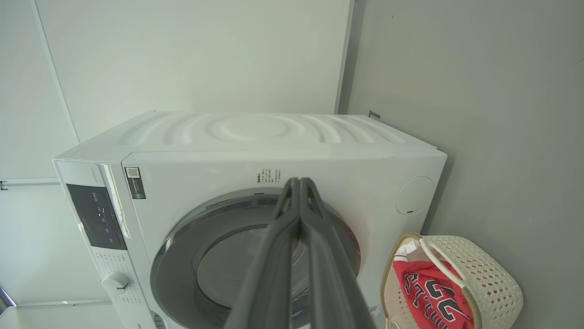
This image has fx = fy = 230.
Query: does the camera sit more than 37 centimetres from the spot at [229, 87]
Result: yes
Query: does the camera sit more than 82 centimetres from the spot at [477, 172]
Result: no
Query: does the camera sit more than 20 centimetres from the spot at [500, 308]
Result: yes
